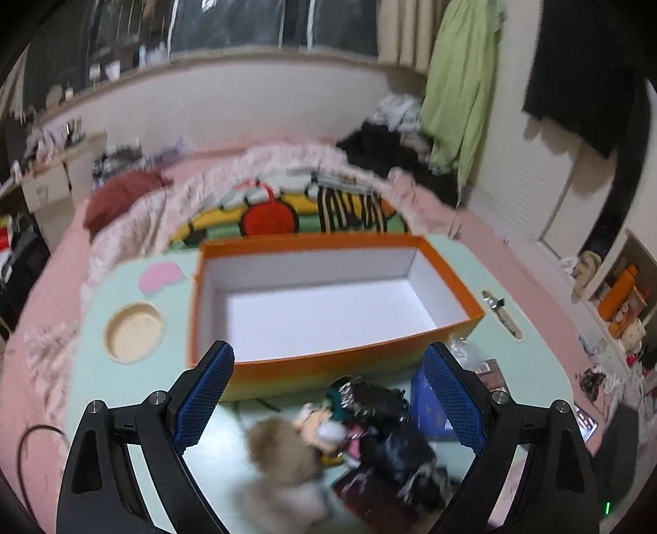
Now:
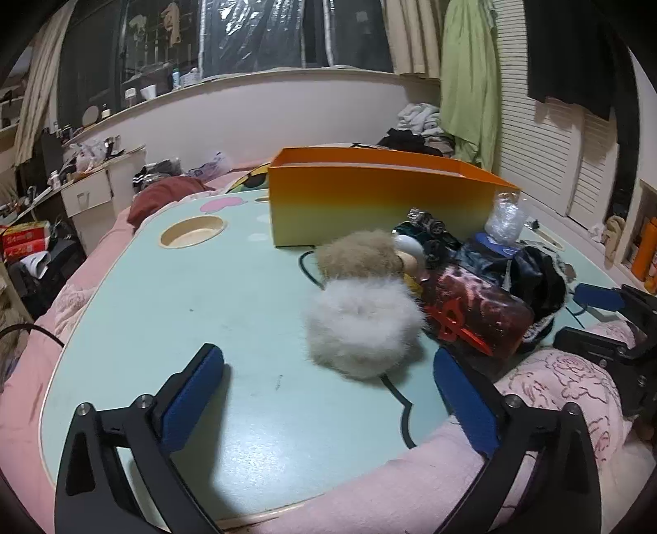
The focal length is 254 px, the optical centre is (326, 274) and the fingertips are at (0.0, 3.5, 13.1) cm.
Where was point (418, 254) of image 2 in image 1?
[339, 442]
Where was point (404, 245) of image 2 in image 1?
[325, 437]
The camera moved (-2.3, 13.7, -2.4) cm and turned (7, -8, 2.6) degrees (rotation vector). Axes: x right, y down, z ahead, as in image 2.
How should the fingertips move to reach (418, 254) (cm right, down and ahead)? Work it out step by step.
In image 1: (339, 442)
Lens distortion: too large to triangulate
Depth by eye ≈ 14.7 cm
Right of the camera ≈ 5.6 cm
Down from the camera ≈ -1.2 cm
From the fingertips = (right, down, depth) - fingertips = (5.6, -1.2, 14.7) - (0.0, 3.5, 13.1) = (5.6, -4.7, 1.6) cm
Between the fingers? no
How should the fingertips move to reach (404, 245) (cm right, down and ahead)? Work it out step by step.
In image 1: (325, 437)
Lens distortion: too large to triangulate
Depth by eye ≈ 14.7 cm
Right of the camera ≈ 4.7 cm
Down from the camera ≈ -1.7 cm
From the fingertips = (right, down, depth) - fingertips = (4.7, -1.7, 14.7) - (0.0, 3.5, 13.1) = (4.7, -5.2, 1.6) cm
Between the fingers? no
